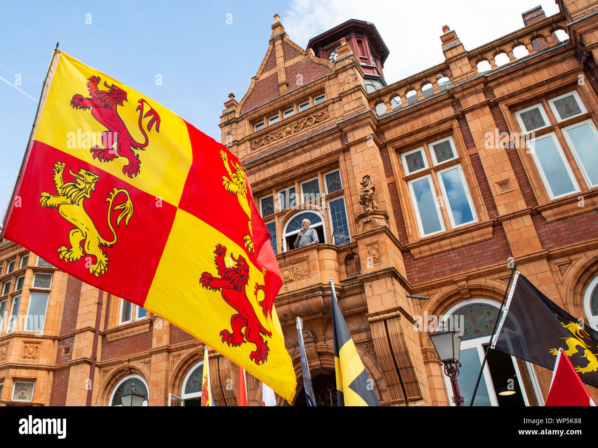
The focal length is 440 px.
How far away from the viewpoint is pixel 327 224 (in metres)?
12.0

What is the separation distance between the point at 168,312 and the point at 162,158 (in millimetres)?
1840

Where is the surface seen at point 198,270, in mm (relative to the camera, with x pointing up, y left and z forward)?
(-480, 1036, 4491)

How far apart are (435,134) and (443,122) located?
358mm

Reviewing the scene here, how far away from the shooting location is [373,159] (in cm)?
1151

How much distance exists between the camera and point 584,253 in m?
8.68

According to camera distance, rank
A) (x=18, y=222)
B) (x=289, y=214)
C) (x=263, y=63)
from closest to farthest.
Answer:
(x=18, y=222)
(x=289, y=214)
(x=263, y=63)

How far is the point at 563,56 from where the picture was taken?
1049 centimetres

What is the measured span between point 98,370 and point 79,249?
11914mm

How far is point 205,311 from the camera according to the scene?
13.9ft

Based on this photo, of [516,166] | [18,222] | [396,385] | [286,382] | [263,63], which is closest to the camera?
[18,222]

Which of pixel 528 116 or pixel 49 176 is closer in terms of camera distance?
pixel 49 176

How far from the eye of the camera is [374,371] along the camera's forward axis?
9066 millimetres

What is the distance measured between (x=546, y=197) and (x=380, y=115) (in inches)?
197

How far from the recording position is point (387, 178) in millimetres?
11720

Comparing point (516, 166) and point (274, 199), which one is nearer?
point (516, 166)

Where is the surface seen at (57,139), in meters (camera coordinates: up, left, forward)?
(0.81, 2.31, 4.19)

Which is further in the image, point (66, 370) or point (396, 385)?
point (66, 370)

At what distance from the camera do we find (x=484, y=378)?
8.76 metres

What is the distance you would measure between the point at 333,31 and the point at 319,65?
554 inches

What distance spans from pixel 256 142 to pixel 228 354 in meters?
11.2

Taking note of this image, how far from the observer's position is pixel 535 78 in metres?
10.7
